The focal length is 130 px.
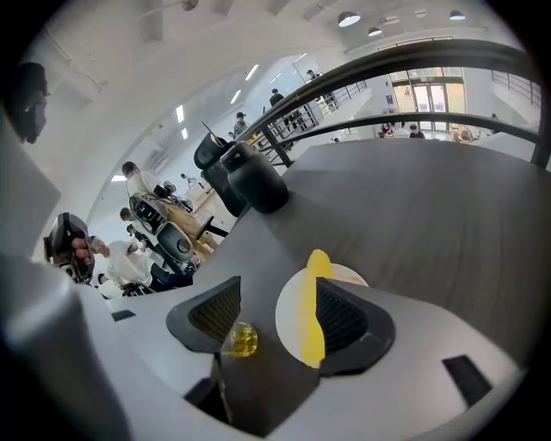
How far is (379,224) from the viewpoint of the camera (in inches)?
7.58

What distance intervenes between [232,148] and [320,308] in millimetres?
366

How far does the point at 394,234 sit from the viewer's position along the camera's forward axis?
165 millimetres

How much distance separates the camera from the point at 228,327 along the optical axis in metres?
0.074

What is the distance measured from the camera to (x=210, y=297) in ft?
0.192

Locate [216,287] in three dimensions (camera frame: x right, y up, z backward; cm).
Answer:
(-3.6, -4.2, -6.9)

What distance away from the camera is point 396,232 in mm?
166

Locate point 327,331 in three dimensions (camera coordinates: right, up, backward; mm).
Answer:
(35, -77, -69)

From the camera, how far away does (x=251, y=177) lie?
1.124 ft

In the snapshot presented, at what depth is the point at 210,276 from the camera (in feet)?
1.286

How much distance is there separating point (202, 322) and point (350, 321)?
0.075 meters

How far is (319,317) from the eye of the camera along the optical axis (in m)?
0.081

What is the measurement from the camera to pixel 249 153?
323 millimetres

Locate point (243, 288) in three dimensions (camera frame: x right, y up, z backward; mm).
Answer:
(-80, -167, -284)
